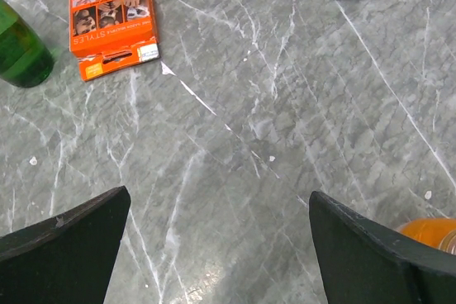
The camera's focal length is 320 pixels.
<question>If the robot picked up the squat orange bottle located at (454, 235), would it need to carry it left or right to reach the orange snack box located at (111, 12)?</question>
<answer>Left</answer>
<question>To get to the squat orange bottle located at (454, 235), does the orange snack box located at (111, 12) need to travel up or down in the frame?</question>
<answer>Down</answer>
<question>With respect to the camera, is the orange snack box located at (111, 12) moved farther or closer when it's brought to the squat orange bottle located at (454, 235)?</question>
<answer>Closer</answer>
